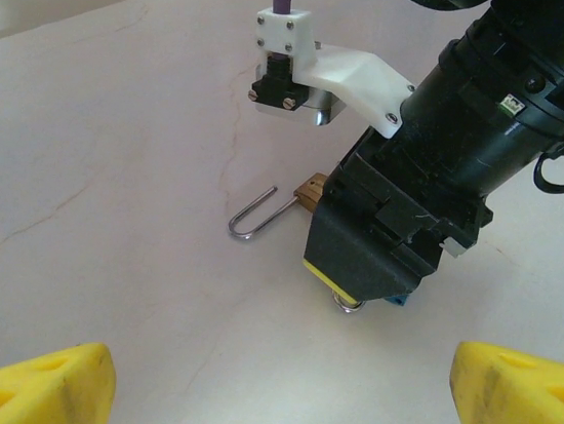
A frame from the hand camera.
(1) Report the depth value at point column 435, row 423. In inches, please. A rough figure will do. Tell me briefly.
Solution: Point column 435, row 423 appears at a camera distance of 8in.
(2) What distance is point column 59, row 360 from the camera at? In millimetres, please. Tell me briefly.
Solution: In camera coordinates, point column 59, row 360 has a depth of 81mm.
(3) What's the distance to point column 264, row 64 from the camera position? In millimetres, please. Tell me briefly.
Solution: Point column 264, row 64 appears at a camera distance of 186mm.
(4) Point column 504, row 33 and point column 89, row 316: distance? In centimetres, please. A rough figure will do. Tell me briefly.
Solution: The 3D distance between point column 504, row 33 and point column 89, row 316 comes to 25cm.
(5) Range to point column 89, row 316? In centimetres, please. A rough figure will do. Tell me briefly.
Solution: The distance from the camera to point column 89, row 316 is 23cm.
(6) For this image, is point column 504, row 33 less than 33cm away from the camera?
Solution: Yes.
